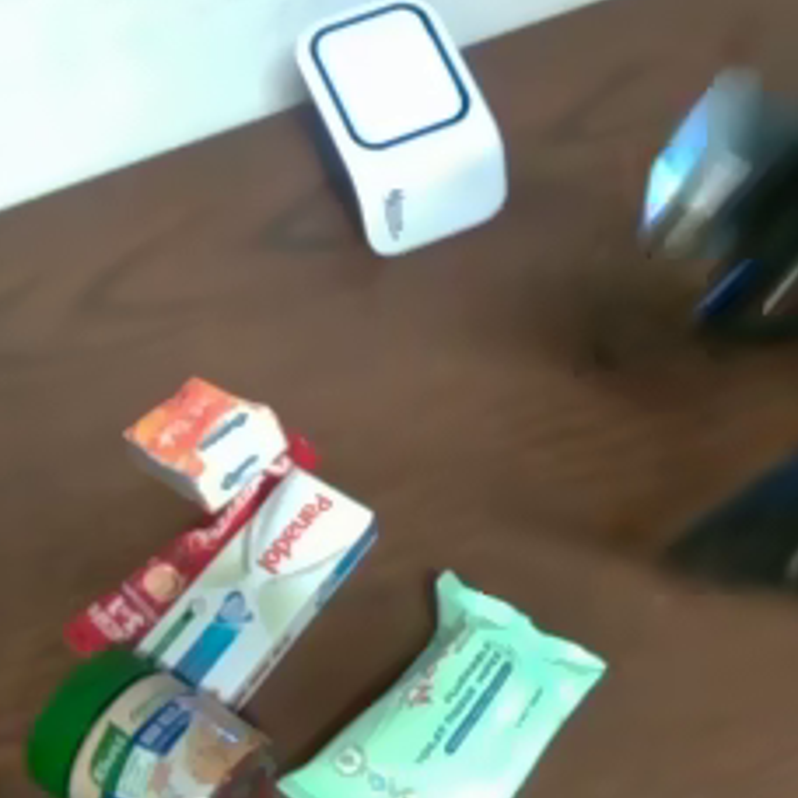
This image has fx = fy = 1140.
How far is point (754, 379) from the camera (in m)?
0.601
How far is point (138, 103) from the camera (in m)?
0.701
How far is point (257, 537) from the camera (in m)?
0.546
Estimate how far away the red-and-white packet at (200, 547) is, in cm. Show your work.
Real span: about 15.2 cm
Edges: (78, 652), (313, 452)
Span in the image = sqrt((313 - 78)^2 + (652 - 452)^2) = 309 px
Distance = focal length * real span / span in the image = 1140 * 15.2 / 309 = 56.1 cm
